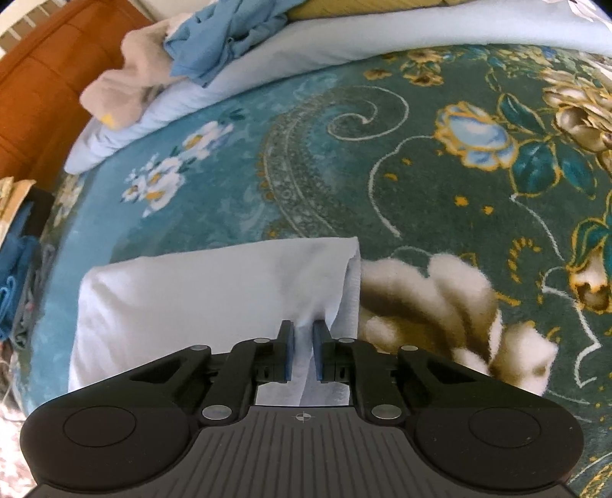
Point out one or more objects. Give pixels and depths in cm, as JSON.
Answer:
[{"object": "teal floral bedspread", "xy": [344, 153], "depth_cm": 22.9}]

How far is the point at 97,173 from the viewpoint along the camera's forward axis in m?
0.51

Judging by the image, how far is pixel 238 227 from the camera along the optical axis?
0.24 m

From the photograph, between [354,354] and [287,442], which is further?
[354,354]

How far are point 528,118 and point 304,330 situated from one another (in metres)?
0.26

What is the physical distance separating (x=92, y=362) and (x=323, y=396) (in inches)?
9.73

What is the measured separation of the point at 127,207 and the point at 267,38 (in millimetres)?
324

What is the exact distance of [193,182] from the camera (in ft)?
1.00

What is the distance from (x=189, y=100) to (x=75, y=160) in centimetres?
42.7

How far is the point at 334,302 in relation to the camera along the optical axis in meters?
0.14

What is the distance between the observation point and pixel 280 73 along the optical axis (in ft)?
1.02

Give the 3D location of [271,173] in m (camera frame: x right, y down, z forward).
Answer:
(-0.030, -0.082, 0.254)

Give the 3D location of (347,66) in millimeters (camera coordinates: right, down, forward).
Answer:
(55, -242, 289)

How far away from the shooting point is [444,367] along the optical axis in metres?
0.07

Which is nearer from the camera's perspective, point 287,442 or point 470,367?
point 287,442

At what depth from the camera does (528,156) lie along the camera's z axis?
0.16 metres

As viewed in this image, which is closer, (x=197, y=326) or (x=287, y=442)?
(x=287, y=442)

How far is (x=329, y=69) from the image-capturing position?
11.76 inches
